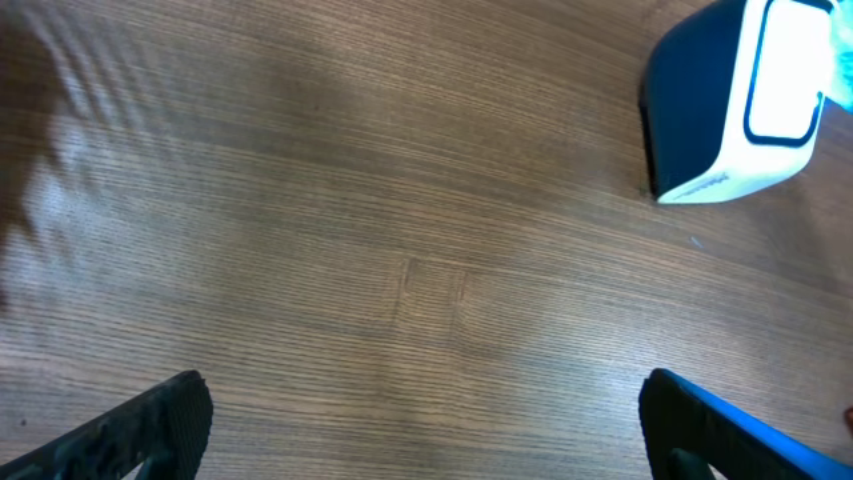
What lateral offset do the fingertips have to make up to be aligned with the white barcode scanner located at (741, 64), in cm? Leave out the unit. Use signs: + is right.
18.1
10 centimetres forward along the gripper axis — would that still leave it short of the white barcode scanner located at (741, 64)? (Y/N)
Y
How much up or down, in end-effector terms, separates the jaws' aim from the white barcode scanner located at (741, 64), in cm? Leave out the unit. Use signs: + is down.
-5.5
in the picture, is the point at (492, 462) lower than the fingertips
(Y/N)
Y
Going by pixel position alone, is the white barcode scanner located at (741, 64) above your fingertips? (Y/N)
Y
